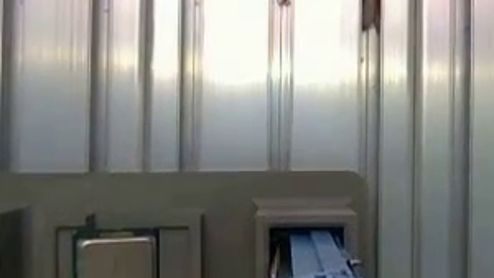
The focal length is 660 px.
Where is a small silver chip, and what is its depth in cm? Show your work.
Pixel: (114, 264)
Endpoints: (76, 273), (155, 273)
Size in the image = 155 - 76 = 79 px
True size ~ 3.2 cm
Distance from the camera = focal length * true size / size in the image = 660 * 3.2 / 79 = 26.7 cm
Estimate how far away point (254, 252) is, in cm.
27.9
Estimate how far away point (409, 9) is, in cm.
29.3
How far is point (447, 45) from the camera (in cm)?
29.3
